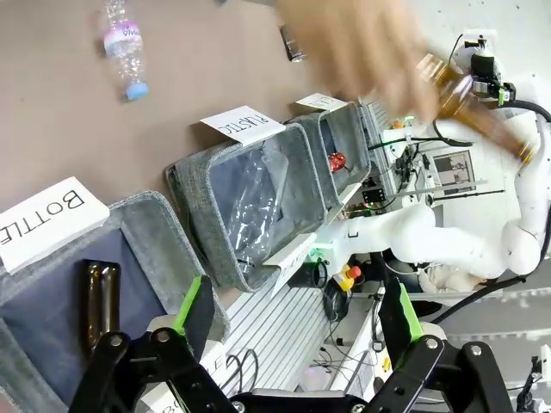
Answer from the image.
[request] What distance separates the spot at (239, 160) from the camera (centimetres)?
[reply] 59.6 centimetres.
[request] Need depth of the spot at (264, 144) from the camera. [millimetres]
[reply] 644 millimetres.
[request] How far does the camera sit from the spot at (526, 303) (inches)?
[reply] 81.6 inches.
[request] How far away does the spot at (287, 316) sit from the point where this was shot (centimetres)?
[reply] 89.6 centimetres.
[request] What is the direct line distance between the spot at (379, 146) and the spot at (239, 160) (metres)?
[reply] 1.397 metres.
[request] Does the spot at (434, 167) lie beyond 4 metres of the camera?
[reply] No.
